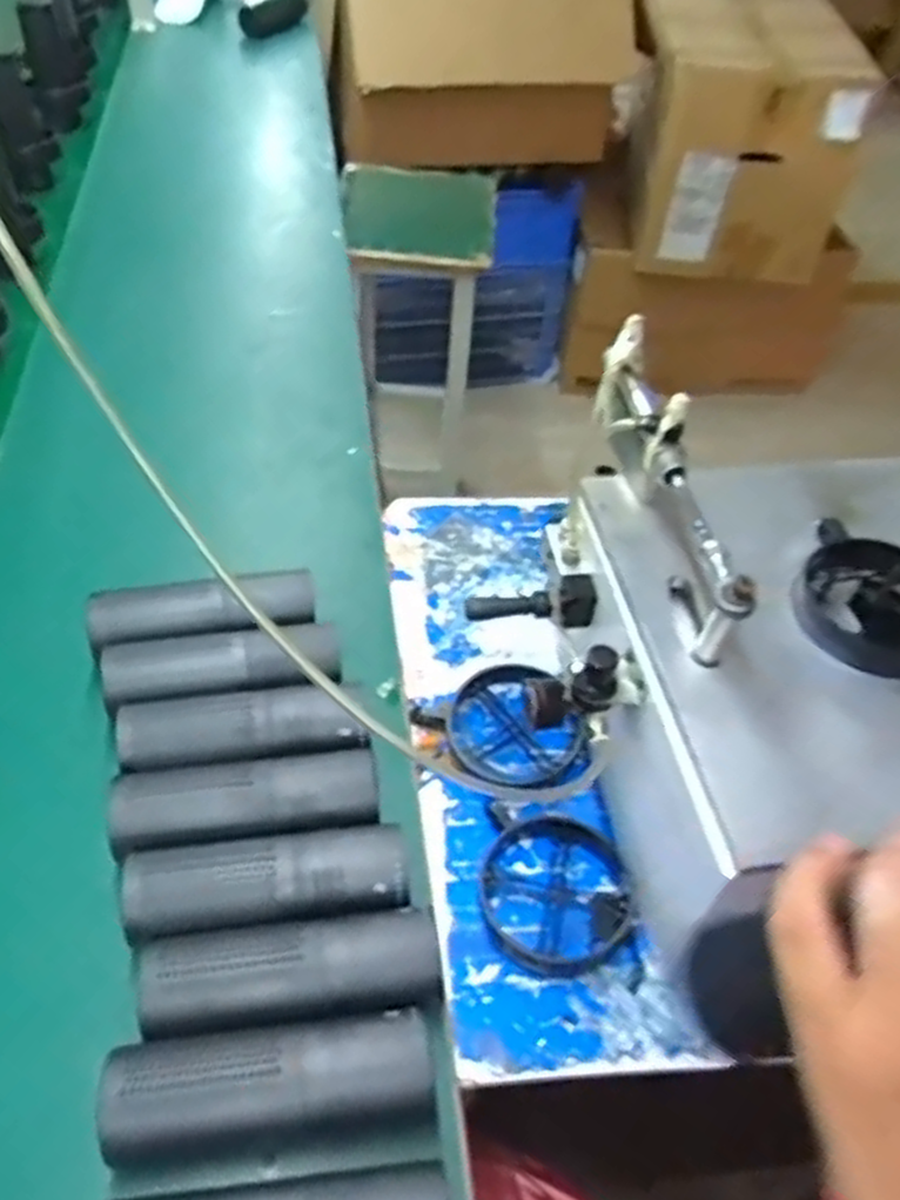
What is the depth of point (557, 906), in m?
0.568
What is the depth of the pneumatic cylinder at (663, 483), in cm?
57.1
